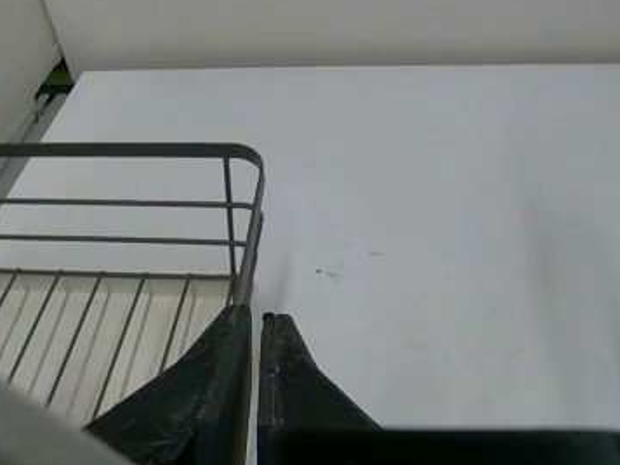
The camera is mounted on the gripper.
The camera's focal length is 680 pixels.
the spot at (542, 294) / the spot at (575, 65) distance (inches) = 12.0
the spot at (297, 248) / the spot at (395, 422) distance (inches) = 6.4
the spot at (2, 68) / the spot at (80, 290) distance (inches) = 12.1
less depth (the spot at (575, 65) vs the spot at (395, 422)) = spot at (395, 422)
